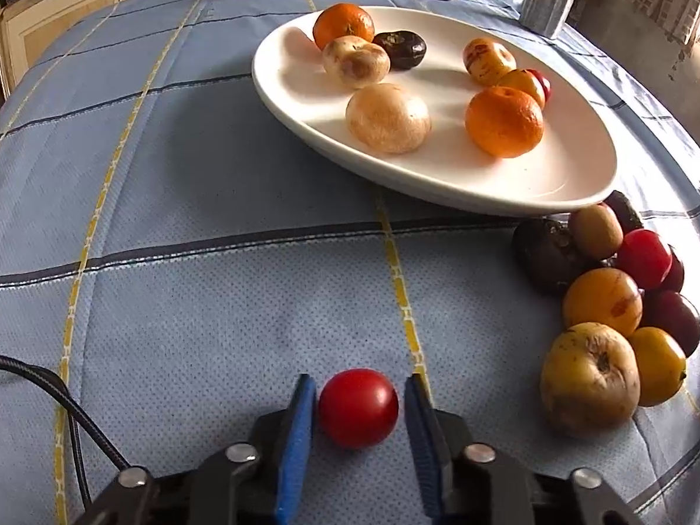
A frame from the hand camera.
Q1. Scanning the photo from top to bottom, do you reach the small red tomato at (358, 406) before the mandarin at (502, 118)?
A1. no

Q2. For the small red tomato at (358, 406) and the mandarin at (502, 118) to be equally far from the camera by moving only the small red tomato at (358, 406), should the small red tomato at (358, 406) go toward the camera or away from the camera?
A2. away from the camera

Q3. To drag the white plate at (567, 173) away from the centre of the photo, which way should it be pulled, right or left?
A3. right

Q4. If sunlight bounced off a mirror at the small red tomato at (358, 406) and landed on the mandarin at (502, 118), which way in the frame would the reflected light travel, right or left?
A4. right

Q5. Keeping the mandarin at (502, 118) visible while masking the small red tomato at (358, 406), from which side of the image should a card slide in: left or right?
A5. left

